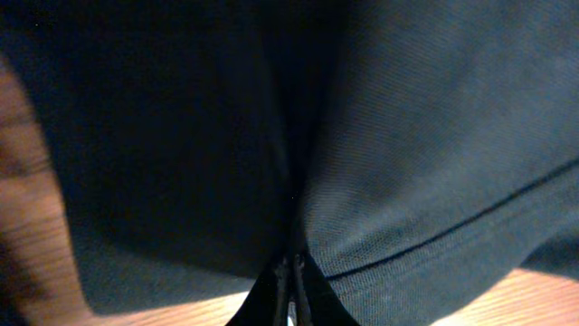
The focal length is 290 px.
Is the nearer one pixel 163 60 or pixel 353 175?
pixel 163 60

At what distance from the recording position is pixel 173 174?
0.304 ft

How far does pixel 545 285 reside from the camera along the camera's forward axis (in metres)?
0.14

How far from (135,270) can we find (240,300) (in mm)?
41

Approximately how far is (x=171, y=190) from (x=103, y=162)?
0.02m

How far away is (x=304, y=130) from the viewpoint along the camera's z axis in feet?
0.31

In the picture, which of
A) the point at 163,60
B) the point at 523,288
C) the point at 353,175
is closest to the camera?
the point at 163,60

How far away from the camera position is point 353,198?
0.343 feet

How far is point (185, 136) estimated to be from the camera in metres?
0.09

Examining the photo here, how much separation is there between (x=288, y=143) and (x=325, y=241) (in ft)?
0.13

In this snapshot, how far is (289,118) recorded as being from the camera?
93mm

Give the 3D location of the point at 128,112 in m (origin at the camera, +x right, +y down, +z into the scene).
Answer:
(-0.047, -0.015, 0.085)

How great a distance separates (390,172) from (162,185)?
77mm

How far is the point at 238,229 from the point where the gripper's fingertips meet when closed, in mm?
22

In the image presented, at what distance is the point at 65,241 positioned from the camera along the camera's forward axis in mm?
98

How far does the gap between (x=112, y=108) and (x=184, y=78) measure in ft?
0.07

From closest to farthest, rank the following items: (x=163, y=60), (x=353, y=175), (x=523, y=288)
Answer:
(x=163, y=60)
(x=353, y=175)
(x=523, y=288)

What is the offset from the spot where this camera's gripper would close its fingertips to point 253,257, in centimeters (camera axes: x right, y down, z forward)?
(-1.3, 0.1, 1.3)

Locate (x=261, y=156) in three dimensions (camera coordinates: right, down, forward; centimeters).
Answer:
(-1.0, -0.2, 9.5)

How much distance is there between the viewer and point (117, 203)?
0.09 m

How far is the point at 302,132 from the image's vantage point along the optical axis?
9.5 centimetres

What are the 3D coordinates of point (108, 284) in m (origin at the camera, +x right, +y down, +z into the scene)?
(-0.066, 0.044, 0.104)

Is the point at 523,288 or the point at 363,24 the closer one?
the point at 363,24

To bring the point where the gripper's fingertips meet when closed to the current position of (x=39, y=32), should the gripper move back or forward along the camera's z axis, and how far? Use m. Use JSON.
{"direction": "back", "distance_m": 0.021}

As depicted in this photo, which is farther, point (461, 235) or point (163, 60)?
point (461, 235)

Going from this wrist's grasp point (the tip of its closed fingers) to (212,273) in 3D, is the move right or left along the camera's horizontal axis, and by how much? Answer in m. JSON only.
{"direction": "left", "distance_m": 0.028}
